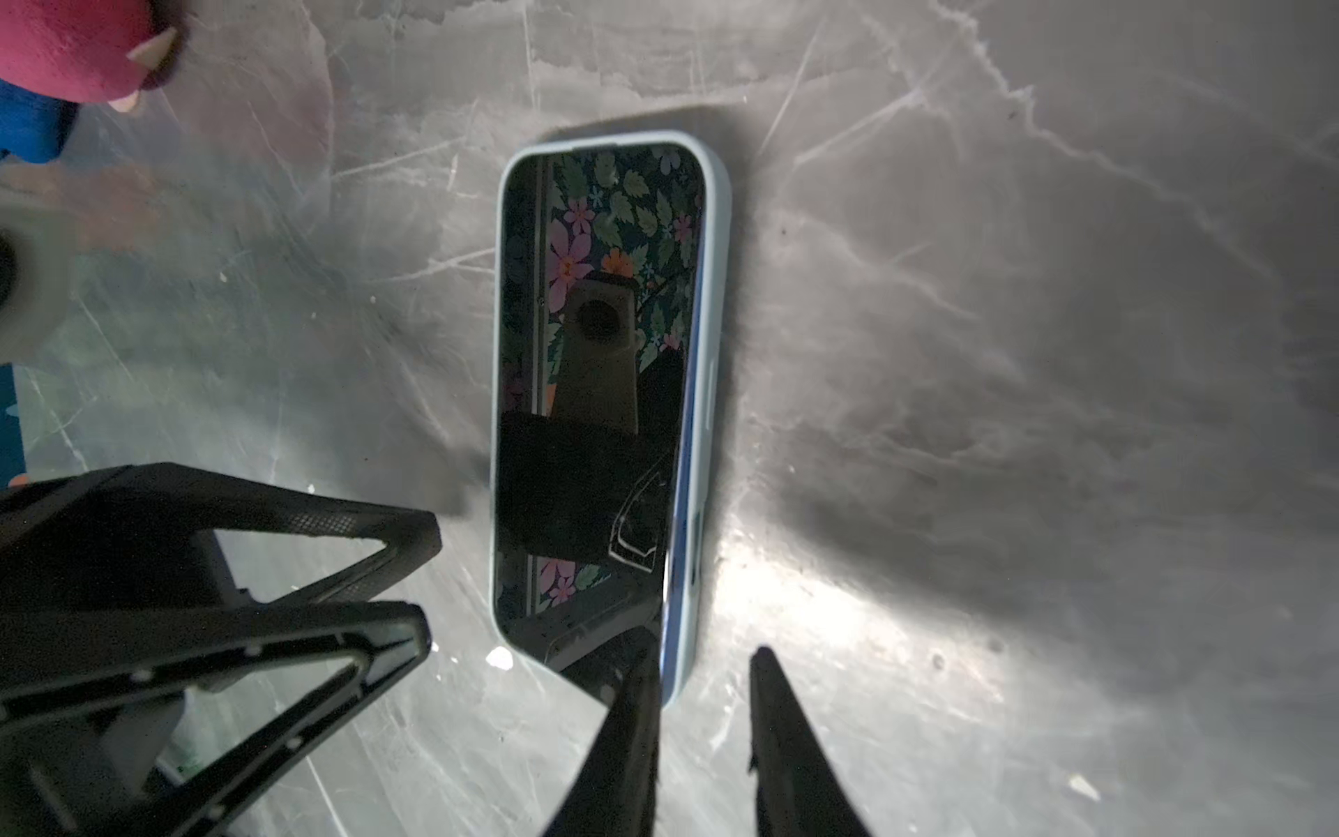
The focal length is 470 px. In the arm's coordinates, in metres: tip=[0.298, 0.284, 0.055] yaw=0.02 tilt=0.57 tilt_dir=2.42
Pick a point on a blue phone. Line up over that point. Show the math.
Blue phone: at (611, 207)
Spot straight below the gripper: (756, 583)
Gap right in the image ≈ -0.039 m
Gap up in the image ≈ 0.098 m
Image right, in the arm's axes = (cos(yaw), sin(yaw)) = (cos(0.02), sin(0.02)) = (1.000, 0.020)
Image up, in the arm's axes = (-sin(yaw), cos(yaw)) = (-0.020, 1.000)
Move = gap right × image right + gap up × image up = -0.039 × (1.000, 0.020) + 0.098 × (-0.020, 1.000) = (-0.041, 0.097) m
Target = tip + move = (0.298, 0.284) + (-0.041, 0.097) = (0.257, 0.381) m
Distance to move = √((-0.041)² + 0.097²) = 0.105 m
Lined up before the move (within 0.02 m)? 0.105 ≥ 0.02, so no
